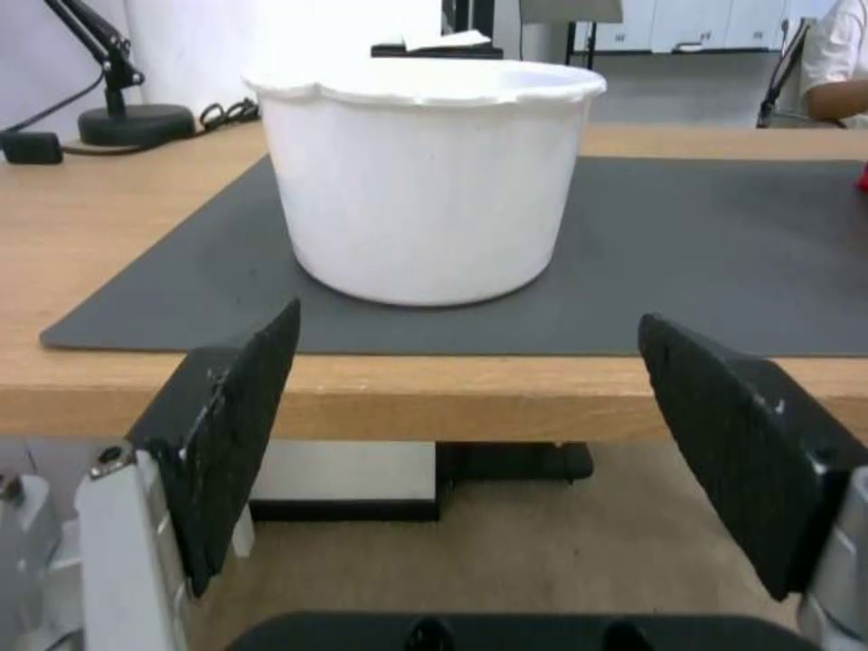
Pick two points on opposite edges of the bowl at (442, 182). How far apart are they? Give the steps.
Real span ≈ 18.2 cm
Edges: (276, 177), (569, 186)
Span in the image = √((569 − 276)² + (186 − 177)²) = 293 px
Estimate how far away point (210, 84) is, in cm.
77.9
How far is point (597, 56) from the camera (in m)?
2.81
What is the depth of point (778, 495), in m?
0.08
